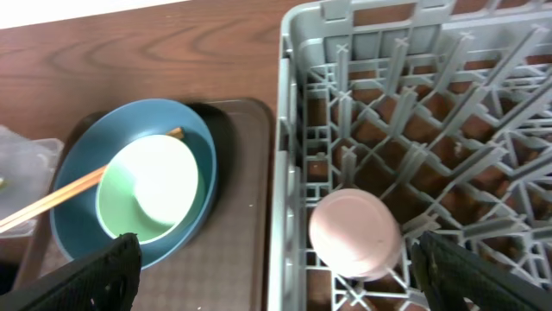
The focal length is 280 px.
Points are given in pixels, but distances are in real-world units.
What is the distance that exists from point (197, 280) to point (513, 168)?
0.34m

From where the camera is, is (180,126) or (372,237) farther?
(180,126)

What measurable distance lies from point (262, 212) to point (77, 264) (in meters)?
0.25

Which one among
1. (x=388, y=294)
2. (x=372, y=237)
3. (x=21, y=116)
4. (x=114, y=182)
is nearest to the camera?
(x=372, y=237)

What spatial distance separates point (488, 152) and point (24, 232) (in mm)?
525

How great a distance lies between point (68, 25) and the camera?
1.758ft

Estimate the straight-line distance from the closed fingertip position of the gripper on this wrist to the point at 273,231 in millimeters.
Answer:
114

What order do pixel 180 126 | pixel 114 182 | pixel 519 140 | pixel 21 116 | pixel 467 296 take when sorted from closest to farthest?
pixel 467 296, pixel 519 140, pixel 114 182, pixel 180 126, pixel 21 116

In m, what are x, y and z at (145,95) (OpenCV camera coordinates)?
(-0.194, -0.089, 0.422)

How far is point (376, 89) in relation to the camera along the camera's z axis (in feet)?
1.10

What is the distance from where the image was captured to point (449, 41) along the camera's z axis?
0.31 meters

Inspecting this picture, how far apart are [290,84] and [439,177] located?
180 mm

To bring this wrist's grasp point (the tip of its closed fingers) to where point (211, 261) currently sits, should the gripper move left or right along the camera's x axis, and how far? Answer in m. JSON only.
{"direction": "left", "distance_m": 0.067}

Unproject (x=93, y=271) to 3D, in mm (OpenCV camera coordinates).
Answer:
(-46, 30, 71)

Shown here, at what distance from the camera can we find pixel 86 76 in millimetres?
468

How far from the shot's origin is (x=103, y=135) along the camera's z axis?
1.166 feet

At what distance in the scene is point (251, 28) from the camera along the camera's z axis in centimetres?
43.0

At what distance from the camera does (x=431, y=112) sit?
30.9 centimetres

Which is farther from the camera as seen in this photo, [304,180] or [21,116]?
[21,116]

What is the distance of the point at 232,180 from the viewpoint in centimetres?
33.8

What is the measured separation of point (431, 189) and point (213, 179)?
22.3cm

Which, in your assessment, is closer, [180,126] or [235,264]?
[235,264]

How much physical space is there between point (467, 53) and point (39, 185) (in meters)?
0.58

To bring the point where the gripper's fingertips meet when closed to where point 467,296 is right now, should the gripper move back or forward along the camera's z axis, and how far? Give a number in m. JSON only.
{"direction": "back", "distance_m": 0.023}

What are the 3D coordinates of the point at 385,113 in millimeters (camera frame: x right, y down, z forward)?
(128, -46, 319)

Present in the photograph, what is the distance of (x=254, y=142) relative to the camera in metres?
0.35

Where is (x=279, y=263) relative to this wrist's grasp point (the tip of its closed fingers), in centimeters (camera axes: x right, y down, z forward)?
(0.5, 4.2, 10.3)
